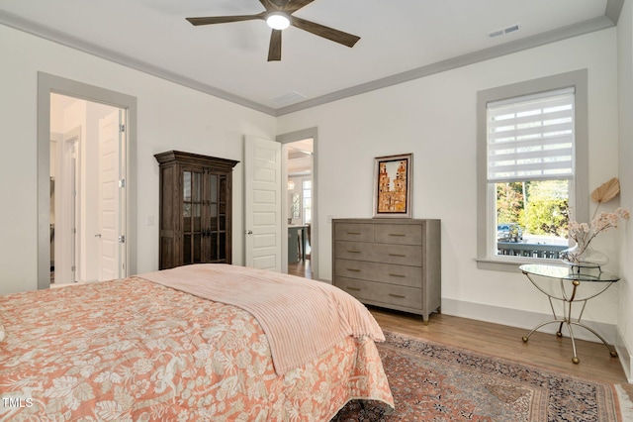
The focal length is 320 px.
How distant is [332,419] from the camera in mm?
1790

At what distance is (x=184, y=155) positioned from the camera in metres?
3.63

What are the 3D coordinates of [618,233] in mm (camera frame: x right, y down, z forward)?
(2586, 190, 2729)

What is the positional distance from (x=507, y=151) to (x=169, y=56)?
380 centimetres

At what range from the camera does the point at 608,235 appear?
280 centimetres

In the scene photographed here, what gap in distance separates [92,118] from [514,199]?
5.35m

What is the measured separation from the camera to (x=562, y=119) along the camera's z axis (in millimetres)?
3070

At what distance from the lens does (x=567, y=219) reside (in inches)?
121

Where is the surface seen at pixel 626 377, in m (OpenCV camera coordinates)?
(2.16, 1.16, 2.22)

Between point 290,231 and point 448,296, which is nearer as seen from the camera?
point 448,296

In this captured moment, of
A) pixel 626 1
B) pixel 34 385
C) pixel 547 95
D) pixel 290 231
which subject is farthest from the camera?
pixel 290 231

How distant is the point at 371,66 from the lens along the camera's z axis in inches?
150

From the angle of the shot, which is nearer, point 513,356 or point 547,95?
point 513,356

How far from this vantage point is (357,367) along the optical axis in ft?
5.88

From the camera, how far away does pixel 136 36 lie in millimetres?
3107

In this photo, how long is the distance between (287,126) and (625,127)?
4.07 metres

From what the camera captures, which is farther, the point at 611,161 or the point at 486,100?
the point at 486,100

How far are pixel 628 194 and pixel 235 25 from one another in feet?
11.5

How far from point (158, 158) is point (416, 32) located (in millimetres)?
3091

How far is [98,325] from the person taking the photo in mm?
1286

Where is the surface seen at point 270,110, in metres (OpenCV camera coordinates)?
(-0.76, -1.65, 5.23)

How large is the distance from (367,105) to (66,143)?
4.63 metres

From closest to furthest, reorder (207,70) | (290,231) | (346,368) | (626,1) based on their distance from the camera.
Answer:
(346,368) < (626,1) < (207,70) < (290,231)
